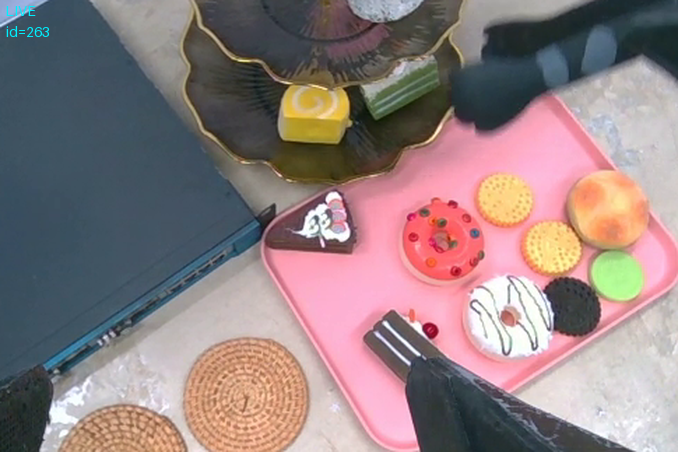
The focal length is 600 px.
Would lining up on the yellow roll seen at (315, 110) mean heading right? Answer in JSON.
{"value": true}
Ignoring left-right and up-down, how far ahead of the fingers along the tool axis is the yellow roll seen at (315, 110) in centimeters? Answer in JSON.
{"value_cm": 35.5}
